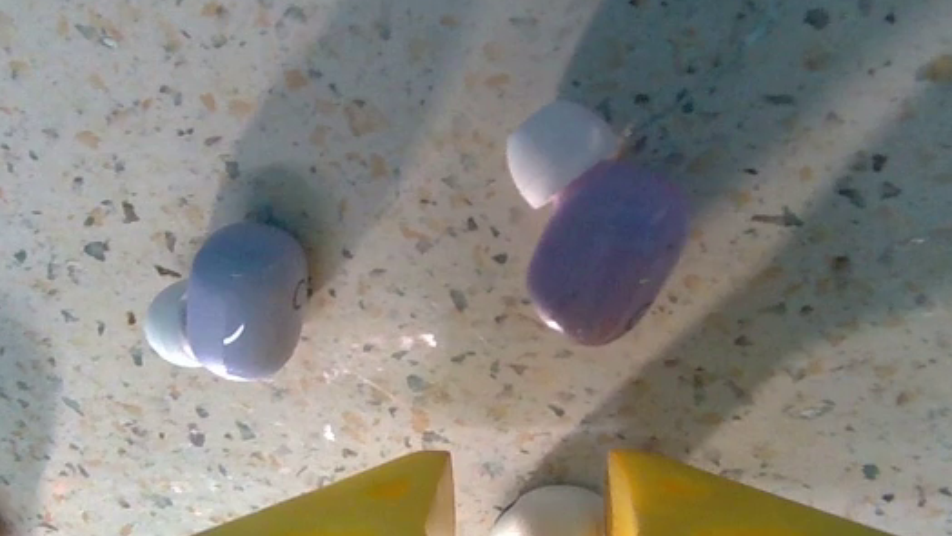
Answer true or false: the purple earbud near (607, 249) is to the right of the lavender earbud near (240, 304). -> true
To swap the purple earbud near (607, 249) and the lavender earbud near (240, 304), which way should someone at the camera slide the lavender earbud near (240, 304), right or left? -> right
